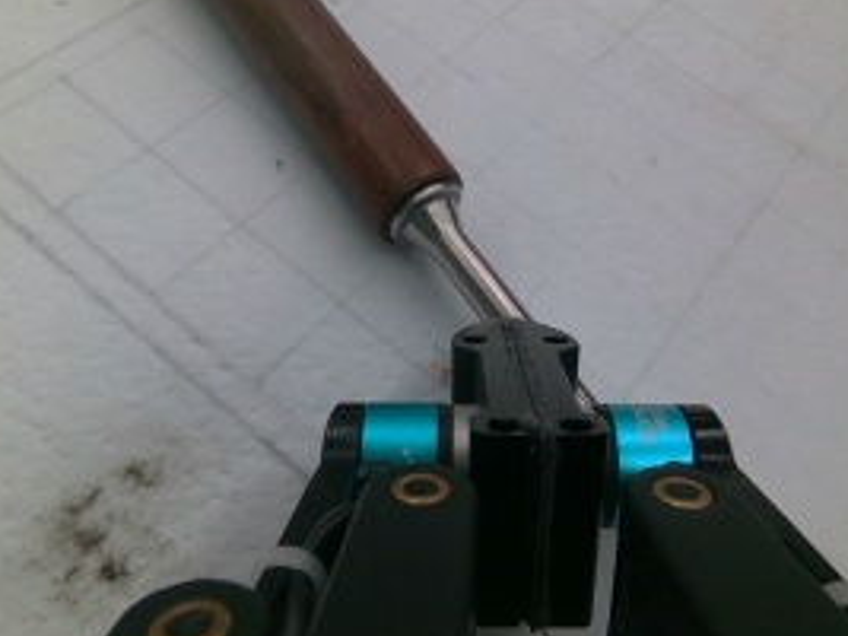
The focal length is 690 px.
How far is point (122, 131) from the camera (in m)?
0.126
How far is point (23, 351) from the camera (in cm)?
10.5
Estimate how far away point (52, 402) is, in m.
0.103
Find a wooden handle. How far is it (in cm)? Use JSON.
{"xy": [389, 160], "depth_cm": 11.4}
